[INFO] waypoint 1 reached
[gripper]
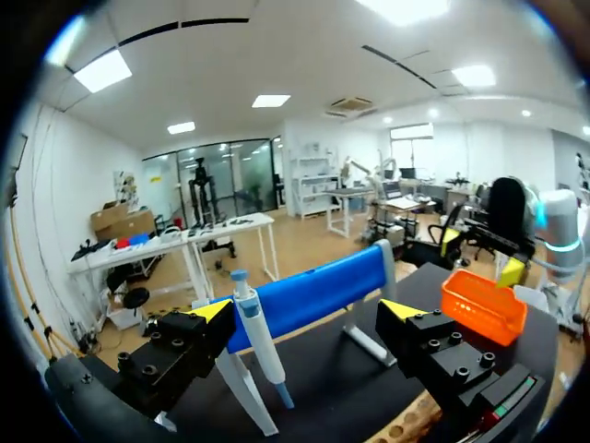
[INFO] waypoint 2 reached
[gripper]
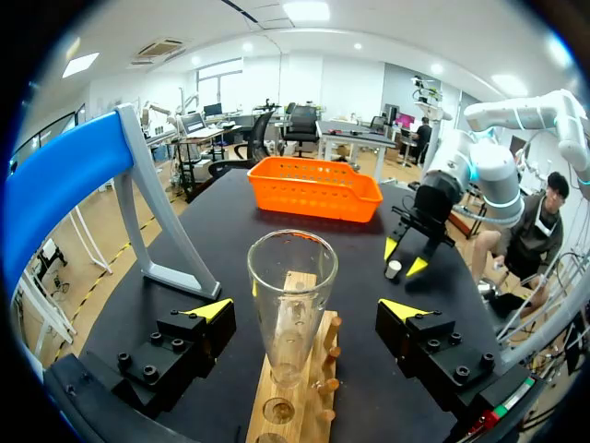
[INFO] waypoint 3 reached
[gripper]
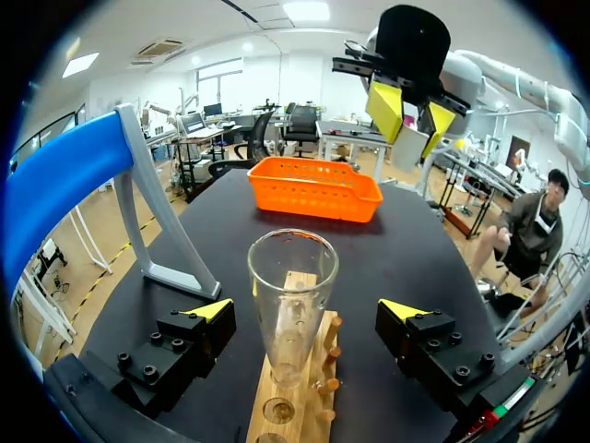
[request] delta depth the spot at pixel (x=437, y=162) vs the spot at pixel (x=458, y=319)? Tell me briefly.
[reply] Looks like 12.9 feet.
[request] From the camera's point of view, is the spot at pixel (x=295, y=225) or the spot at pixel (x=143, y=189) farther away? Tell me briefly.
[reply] The spot at pixel (x=295, y=225), I'd say.
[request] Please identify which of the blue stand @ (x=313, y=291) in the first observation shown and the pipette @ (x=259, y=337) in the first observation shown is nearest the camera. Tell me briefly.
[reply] Looks like the pipette.
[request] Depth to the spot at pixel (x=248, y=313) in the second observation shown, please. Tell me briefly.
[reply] It's 0.8 feet away.
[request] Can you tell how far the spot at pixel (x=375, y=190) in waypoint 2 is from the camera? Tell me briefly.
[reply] Close to 1.5 feet.
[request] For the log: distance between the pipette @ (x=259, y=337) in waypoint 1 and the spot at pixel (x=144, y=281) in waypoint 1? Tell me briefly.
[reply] 10.3 feet or so.
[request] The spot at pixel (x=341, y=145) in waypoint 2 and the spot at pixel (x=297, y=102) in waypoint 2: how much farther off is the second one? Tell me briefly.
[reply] I'd say 1.9 feet.
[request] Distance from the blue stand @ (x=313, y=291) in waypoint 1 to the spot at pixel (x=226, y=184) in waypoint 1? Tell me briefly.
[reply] Straight line: 18.9 feet.
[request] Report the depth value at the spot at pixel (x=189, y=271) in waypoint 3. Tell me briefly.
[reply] Approximately 0.9 feet.
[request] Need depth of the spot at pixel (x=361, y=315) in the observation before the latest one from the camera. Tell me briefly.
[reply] The depth is 0.8 feet.
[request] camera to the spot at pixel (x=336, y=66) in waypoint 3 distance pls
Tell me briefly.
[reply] The depth is 0.4 feet.
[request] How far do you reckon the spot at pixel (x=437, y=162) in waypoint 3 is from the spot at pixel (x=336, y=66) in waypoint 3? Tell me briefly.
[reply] I get 18.5 feet.
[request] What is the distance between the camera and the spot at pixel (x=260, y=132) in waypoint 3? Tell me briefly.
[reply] About 4.1 feet from the camera.
